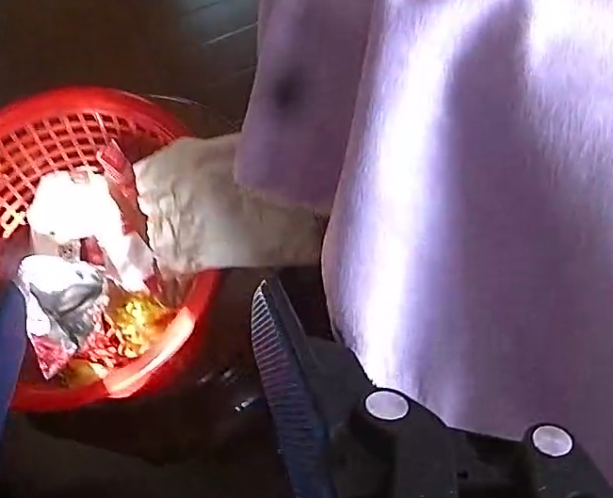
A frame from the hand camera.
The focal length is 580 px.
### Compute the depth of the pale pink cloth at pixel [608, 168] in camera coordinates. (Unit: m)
0.114 m

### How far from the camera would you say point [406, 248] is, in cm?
15.2 cm

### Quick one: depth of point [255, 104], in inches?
7.7 in

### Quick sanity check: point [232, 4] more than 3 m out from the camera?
no

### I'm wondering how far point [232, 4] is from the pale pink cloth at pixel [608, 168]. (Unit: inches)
47.8 in

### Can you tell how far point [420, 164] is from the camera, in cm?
14.0 cm

